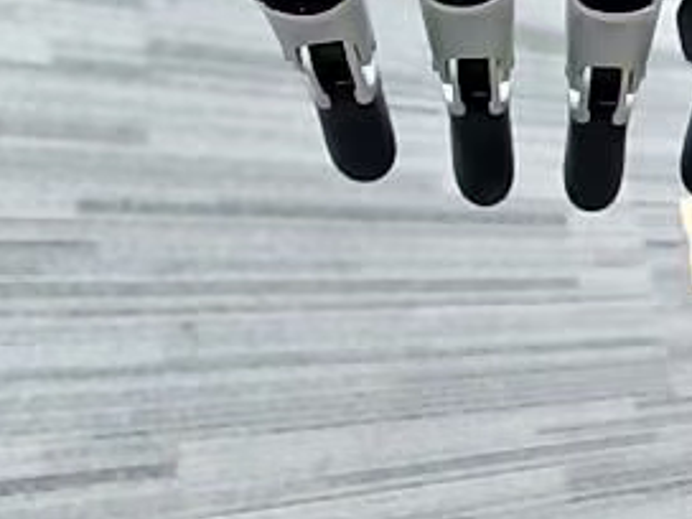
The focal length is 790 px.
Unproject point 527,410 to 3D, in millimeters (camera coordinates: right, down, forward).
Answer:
(161, 136, 696)

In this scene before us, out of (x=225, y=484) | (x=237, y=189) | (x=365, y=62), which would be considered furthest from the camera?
(x=237, y=189)

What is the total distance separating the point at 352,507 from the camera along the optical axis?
62.8 cm

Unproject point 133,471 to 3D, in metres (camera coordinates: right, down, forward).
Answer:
(-0.147, 0.153, 0.607)

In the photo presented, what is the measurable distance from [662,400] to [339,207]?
363mm

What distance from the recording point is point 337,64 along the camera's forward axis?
17.1 cm

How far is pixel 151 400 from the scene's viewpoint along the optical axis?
63.0 centimetres

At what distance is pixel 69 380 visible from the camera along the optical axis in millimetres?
625

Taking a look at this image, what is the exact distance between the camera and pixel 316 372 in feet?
2.19

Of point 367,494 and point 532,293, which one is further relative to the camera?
point 532,293

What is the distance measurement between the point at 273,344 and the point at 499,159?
0.49 m

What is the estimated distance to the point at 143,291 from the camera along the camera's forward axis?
664 mm

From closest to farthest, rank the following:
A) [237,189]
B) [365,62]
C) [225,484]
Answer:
[365,62] < [225,484] < [237,189]

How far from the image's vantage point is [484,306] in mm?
729

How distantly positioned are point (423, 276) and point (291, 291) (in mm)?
118

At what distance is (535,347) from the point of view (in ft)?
2.38

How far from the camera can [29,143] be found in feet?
2.27

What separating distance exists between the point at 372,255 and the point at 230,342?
0.14 metres

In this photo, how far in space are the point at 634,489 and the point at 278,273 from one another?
37.6 cm

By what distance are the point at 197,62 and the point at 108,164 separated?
0.12m

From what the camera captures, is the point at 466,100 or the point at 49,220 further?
the point at 49,220

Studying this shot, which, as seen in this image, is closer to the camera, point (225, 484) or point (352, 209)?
point (225, 484)

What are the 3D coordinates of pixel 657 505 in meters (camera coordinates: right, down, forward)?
(0.289, 0.231, 0.690)
